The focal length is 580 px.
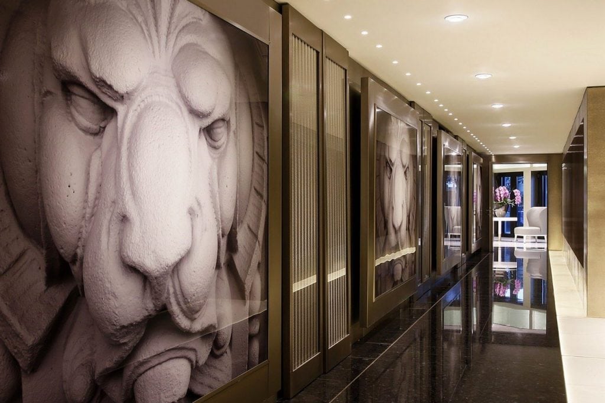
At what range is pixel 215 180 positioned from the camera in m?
3.41

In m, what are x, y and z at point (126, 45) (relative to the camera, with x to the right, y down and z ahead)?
(-0.80, -0.71, 2.64)

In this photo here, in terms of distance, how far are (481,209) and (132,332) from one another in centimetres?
1623

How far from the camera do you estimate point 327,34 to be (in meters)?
5.24

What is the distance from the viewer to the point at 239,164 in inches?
147

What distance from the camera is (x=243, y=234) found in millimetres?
3770

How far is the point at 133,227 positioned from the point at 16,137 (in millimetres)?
713

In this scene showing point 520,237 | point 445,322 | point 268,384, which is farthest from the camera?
point 520,237

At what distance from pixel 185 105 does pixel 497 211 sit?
2164cm

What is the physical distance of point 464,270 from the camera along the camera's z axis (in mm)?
12961

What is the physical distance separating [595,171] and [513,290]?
2.83 m

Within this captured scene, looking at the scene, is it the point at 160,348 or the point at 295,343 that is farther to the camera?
the point at 295,343

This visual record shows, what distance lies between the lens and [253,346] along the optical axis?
3934 mm

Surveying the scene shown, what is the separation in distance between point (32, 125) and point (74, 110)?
0.77ft

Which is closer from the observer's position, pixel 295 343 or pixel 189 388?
pixel 189 388

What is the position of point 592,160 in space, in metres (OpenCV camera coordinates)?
(3.93, -0.56, 7.86)

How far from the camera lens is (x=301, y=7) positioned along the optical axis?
15.0 feet

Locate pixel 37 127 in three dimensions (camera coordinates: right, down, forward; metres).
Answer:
(-1.01, -0.28, 2.21)

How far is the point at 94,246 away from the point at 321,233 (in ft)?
8.91

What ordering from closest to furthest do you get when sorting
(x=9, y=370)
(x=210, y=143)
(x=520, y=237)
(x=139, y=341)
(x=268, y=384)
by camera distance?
1. (x=9, y=370)
2. (x=139, y=341)
3. (x=210, y=143)
4. (x=268, y=384)
5. (x=520, y=237)

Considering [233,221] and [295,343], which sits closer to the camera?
[233,221]

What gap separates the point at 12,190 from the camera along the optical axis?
83.1 inches

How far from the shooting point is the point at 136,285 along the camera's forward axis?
2.70m
